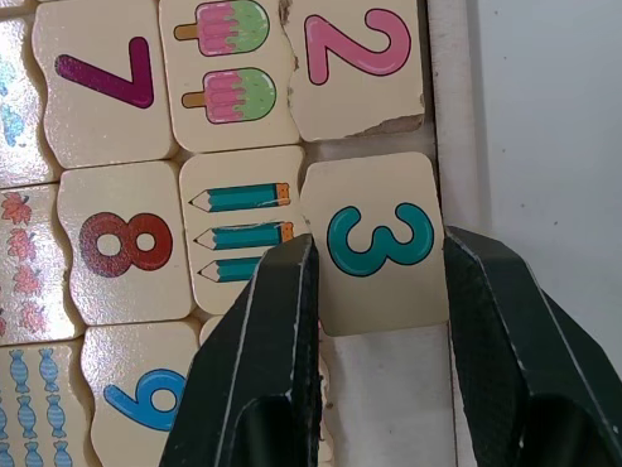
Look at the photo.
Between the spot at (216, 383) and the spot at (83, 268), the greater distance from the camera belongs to the spot at (83, 268).
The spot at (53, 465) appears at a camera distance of twelve centimetres.
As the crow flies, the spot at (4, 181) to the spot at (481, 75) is eleven centimetres.
